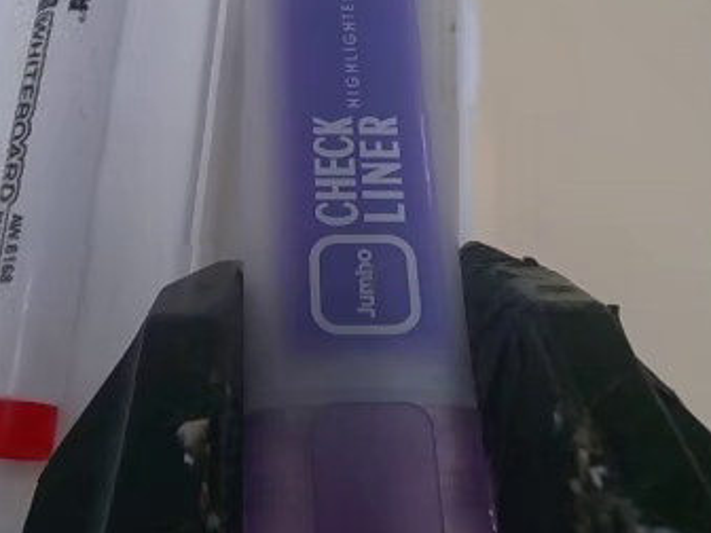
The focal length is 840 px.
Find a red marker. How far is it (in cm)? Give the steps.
Position in the image: (47, 180)
Edge pixels: (17, 97), (107, 111)
Size in pixels = √((107 - 17)² + (111 - 97)²) = 91 px
Physical size ≈ 1.4 cm
Distance = focal length · physical size / size in pixels = 840 · 1.4 / 91 = 12.9 cm
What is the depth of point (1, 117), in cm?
13.7
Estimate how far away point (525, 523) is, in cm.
7.4
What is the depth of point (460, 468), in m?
0.081
